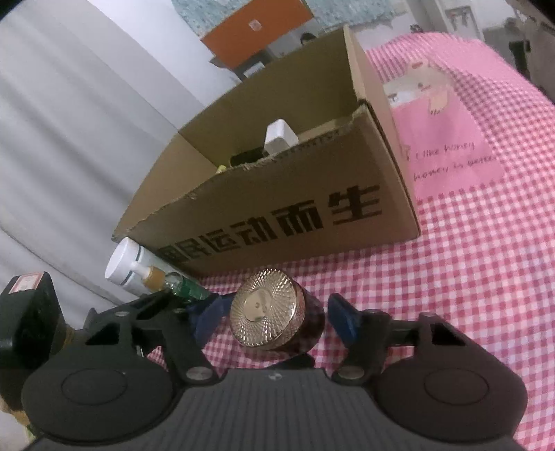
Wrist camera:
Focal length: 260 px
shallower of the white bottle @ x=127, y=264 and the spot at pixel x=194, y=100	The white bottle @ x=127, y=264
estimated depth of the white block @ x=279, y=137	28.6 centimetres
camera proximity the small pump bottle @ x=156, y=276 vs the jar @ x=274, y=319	The jar
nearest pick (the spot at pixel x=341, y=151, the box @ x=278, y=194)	The spot at pixel x=341, y=151
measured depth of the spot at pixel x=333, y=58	24.2 centimetres
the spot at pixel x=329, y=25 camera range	119.6 centimetres
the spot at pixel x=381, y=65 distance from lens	31.0 centimetres
